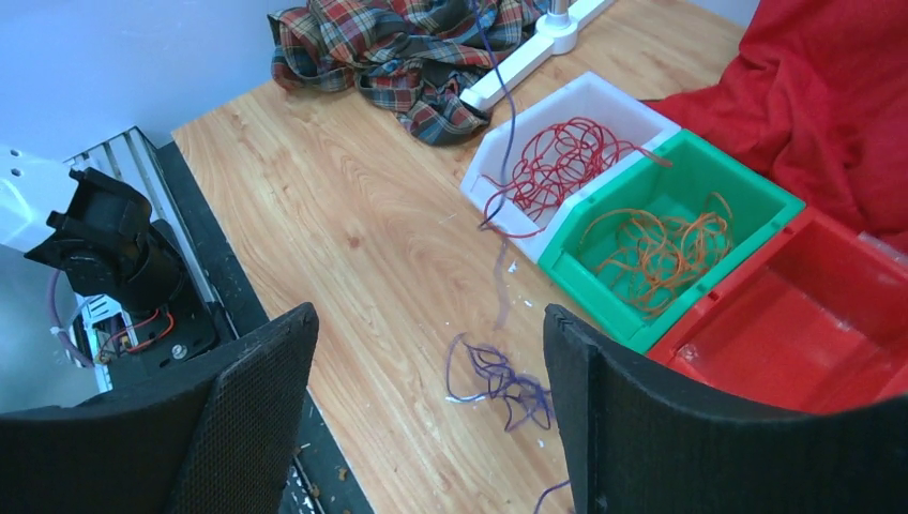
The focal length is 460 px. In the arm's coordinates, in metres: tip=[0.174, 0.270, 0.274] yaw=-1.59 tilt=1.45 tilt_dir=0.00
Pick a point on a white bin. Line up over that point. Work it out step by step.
White bin: pixel (591, 99)
Spot straight below the gripper: (480, 460)
Error right in the image ≈ 0.132 m
Error up in the image ≈ 0.338 m
Image right, in the arm's axes = (cos(yaw), sin(yaw)) = (cos(-1.59), sin(-1.59)) = (-0.019, -1.000)
Image up, in the arm's axes = (-sin(yaw), cos(yaw)) = (1.000, -0.019)
Move = error right × image right + error up × image up = 0.132 × (-0.019, -1.000) + 0.338 × (1.000, -0.019) = (0.335, -0.138) m
Goal = tip + move = (0.174, 0.270) + (0.335, -0.138) = (0.509, 0.132) m
Length of the move = √(0.335² + (-0.138)²) = 0.362 m
Already lined up (within 0.02 m)? 0.362 ≥ 0.02, so no
